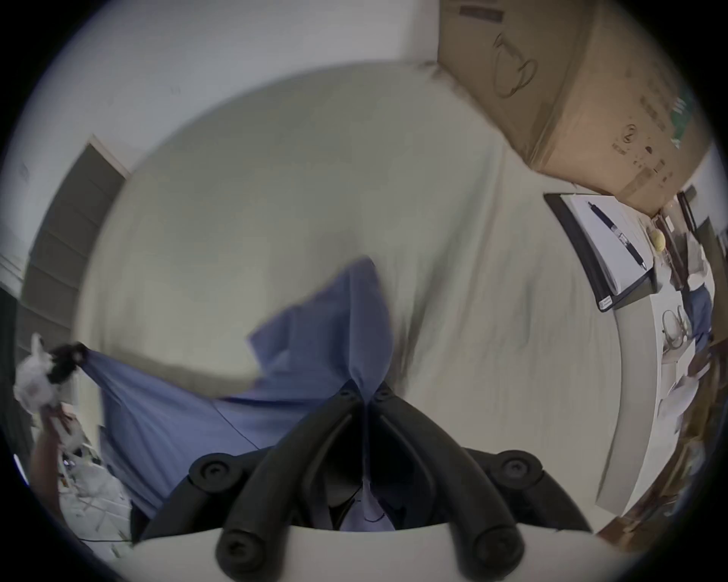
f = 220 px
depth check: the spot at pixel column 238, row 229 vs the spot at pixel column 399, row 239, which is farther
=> the spot at pixel column 238, row 229
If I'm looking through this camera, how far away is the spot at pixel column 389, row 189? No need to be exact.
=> 0.22 m
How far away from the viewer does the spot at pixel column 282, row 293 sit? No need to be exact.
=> 0.20 m
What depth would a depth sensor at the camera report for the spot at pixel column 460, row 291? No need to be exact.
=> 0.18 m
